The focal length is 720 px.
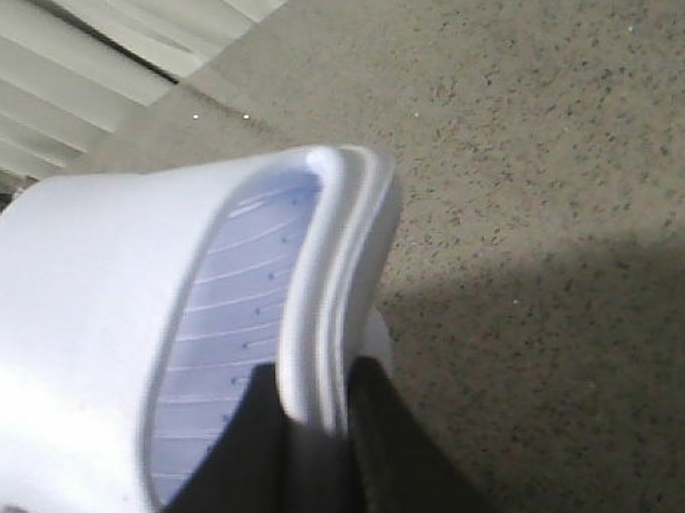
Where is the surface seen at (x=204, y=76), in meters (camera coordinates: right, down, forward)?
(-0.168, -0.220, 0.868)

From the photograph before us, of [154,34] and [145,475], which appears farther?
[154,34]

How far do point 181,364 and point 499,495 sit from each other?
168 millimetres

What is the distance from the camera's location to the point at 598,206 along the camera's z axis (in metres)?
0.299

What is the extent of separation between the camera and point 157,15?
814mm

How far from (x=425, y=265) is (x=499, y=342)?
7.3cm

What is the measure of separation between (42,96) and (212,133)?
49.1 cm

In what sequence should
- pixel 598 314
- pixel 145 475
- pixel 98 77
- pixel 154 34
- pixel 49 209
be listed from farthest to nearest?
pixel 98 77 > pixel 154 34 > pixel 598 314 > pixel 49 209 > pixel 145 475

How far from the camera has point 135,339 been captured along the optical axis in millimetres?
141

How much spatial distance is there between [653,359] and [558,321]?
44 millimetres

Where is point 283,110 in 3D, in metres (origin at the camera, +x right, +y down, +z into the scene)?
(-0.051, -0.127, 0.621)

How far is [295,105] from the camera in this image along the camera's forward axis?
0.605 metres

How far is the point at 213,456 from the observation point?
8.7cm

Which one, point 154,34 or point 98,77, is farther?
point 98,77

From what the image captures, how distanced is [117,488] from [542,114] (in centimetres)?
27.8

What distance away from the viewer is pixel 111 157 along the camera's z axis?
1.111 m

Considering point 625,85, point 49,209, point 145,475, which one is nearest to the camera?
point 145,475

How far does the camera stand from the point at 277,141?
0.603 m

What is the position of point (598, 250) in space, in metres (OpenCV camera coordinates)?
(0.101, -0.003, 0.291)

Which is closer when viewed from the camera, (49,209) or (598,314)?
(49,209)

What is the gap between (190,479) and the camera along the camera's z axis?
0.082m

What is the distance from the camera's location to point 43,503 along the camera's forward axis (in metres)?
0.152

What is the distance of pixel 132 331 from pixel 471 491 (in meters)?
0.084
